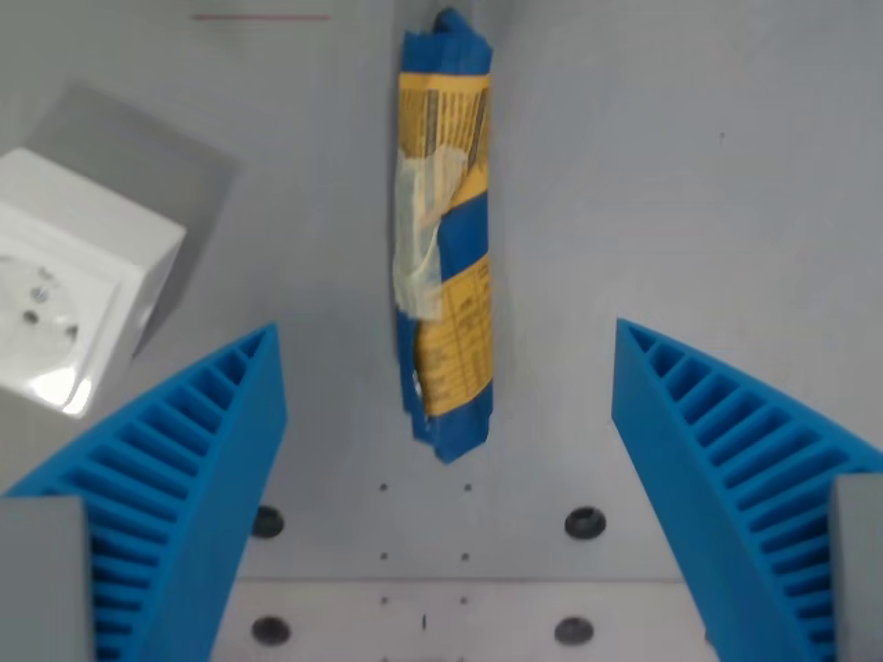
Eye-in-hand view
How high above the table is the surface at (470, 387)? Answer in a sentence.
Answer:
Measured up from the table, the surface at (470, 387) is at 2.9 centimeters.
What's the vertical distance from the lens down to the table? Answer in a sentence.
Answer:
The lens's height over the table is 30.1 centimeters.
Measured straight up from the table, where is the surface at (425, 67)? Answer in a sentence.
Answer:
The surface at (425, 67) is 3.1 centimeters above the table.
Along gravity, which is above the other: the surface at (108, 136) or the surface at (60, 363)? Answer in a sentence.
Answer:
Of the surface at (108, 136) and the surface at (60, 363), the surface at (60, 363) is higher.
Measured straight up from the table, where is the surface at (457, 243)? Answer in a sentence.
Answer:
Measured up from the table, the surface at (457, 243) is at 2.6 centimeters.
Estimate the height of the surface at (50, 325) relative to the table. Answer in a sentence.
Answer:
Relative to the table, the height of the surface at (50, 325) is 3.6 centimeters.
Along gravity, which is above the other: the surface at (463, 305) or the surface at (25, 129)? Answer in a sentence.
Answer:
Of the surface at (463, 305) and the surface at (25, 129), the surface at (463, 305) is higher.
